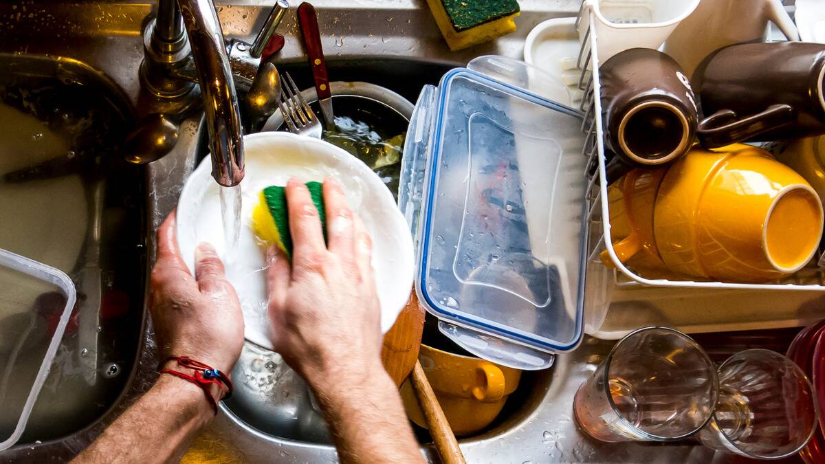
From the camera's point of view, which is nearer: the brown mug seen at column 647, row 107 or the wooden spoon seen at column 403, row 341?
the brown mug
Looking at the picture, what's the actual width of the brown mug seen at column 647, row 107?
roughly 8.7 cm
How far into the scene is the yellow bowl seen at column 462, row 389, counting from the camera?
roughly 74.7 cm
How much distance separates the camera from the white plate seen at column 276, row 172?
roughly 67.3 cm
